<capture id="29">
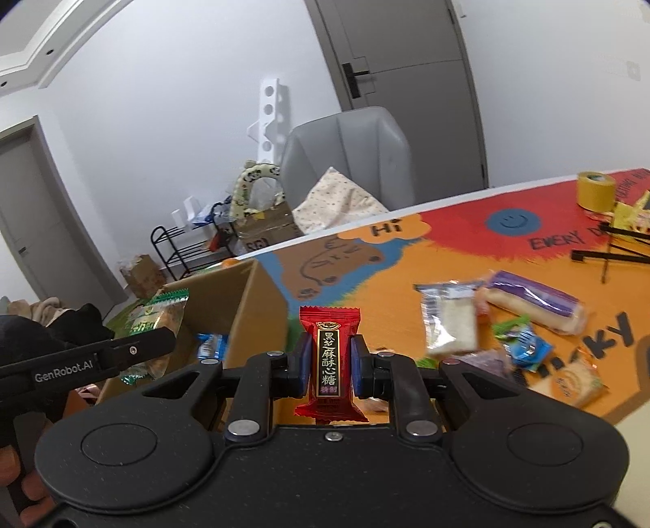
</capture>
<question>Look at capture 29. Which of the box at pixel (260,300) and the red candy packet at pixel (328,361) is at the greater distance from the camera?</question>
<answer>The box</answer>
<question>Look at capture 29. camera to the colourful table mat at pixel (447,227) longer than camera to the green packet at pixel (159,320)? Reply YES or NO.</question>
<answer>YES</answer>
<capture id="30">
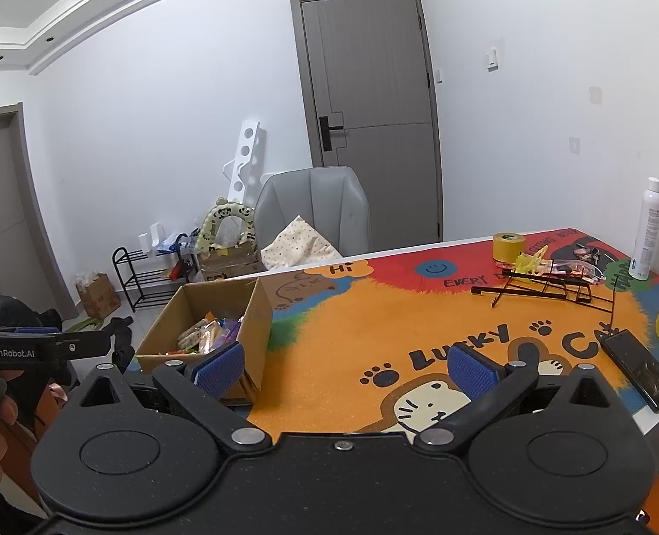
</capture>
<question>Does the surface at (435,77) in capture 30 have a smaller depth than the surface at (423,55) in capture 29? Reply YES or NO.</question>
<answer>NO</answer>
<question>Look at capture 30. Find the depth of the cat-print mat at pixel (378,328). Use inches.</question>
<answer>About 20.9 inches</answer>
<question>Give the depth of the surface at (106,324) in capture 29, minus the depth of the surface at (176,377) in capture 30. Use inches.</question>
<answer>82.7 inches</answer>
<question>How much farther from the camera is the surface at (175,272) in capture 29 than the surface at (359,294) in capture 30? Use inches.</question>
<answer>67.5 inches</answer>
